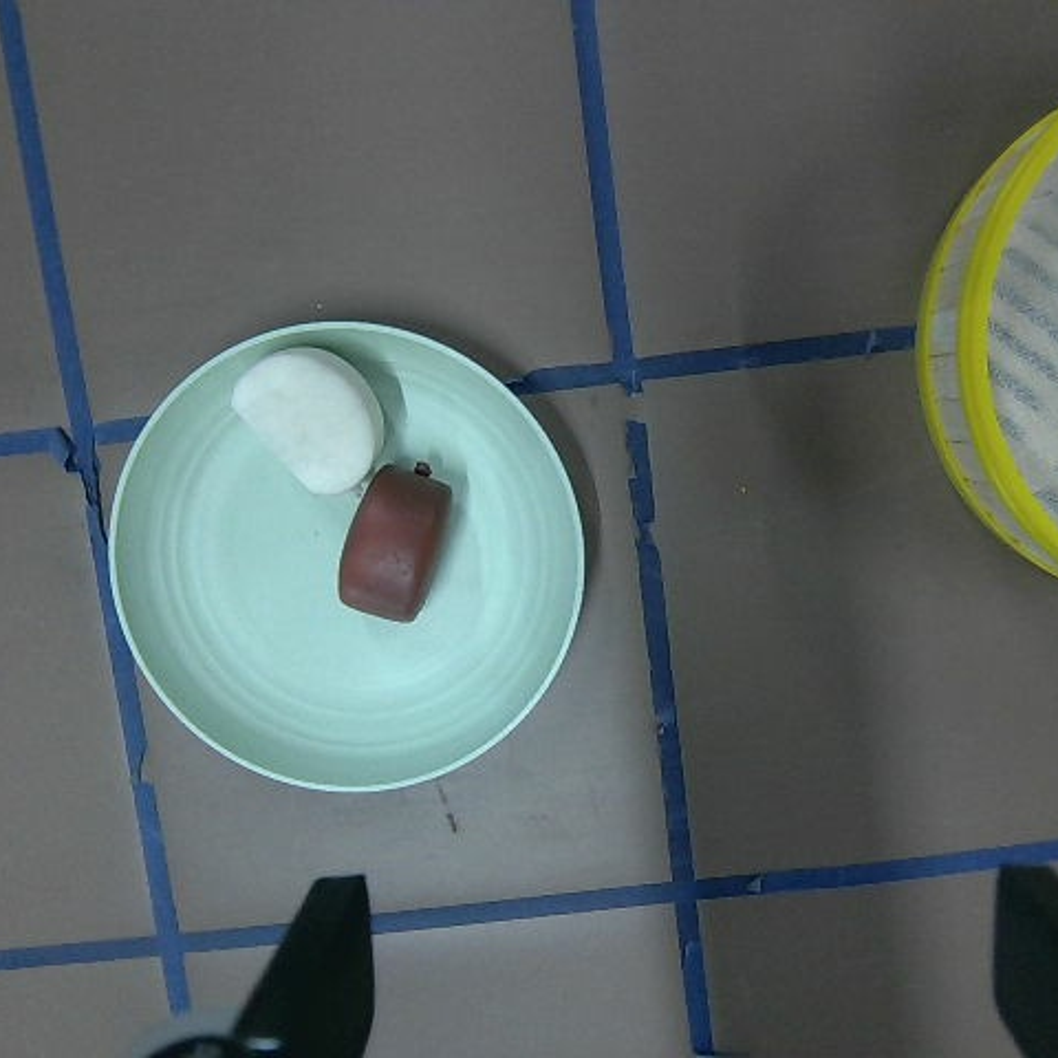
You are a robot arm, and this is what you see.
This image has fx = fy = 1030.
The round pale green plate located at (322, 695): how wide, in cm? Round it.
about 20 centimetres

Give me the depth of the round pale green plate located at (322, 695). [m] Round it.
about 0.46 metres

